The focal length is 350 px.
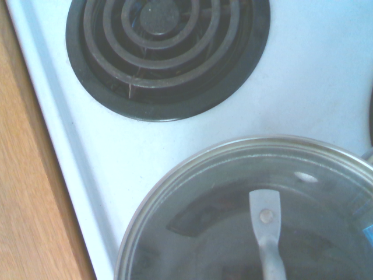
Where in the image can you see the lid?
(233, 221)

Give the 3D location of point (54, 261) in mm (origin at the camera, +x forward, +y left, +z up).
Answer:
(302, 112, -106)

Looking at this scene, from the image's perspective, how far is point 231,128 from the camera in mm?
301

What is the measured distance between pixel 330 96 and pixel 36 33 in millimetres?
277

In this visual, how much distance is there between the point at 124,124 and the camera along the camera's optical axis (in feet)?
1.025

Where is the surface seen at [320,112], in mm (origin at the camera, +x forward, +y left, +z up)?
(289, -108, 20)

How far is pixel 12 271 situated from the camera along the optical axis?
306 millimetres

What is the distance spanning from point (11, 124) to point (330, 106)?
283mm

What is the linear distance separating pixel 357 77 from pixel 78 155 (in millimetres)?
244

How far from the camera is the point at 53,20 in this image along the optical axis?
0.343m

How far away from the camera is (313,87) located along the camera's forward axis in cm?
29.4

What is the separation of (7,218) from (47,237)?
4.5 cm

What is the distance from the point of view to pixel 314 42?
30.1cm

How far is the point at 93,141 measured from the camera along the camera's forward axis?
313mm

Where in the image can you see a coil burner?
(165,52)

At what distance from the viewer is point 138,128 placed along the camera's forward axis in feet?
1.015
